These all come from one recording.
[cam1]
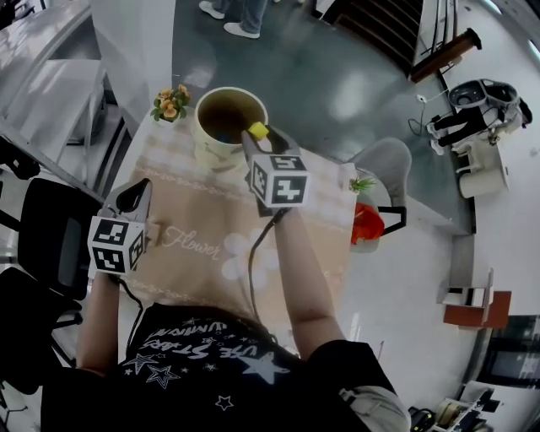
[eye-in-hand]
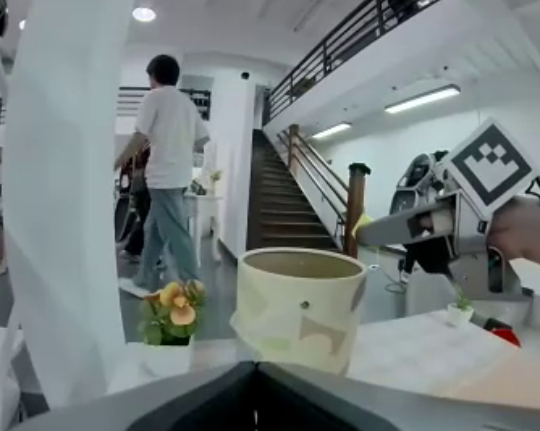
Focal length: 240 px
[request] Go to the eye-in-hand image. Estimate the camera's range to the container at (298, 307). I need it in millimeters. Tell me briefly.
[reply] Around 250mm.
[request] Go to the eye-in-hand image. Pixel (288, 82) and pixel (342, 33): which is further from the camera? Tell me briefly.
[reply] Pixel (288, 82), it's more distant.
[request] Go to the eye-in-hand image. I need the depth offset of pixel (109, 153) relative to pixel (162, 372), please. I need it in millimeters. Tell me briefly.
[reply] Roughly 339mm.
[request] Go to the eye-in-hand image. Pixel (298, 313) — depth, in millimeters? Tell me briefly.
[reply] Estimated at 250mm.
